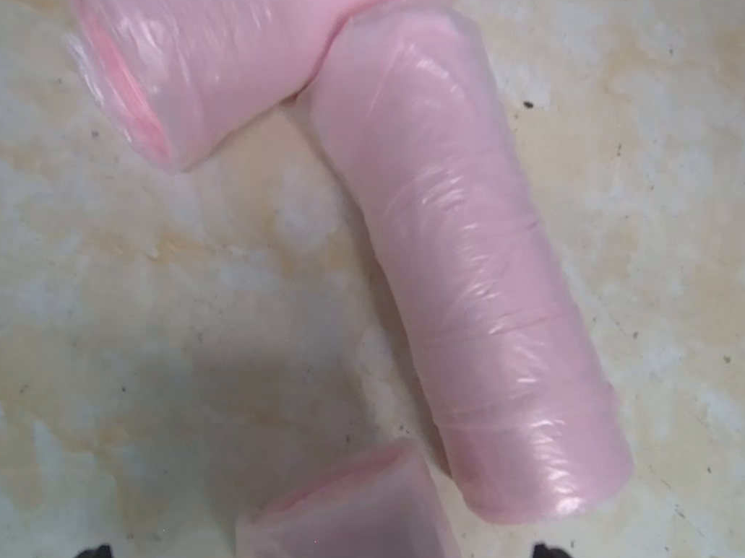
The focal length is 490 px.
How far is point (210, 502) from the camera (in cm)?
14.3
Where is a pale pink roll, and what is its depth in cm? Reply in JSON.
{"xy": [409, 123], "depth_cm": 13.7}
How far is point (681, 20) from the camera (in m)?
0.241
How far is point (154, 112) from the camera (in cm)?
12.7
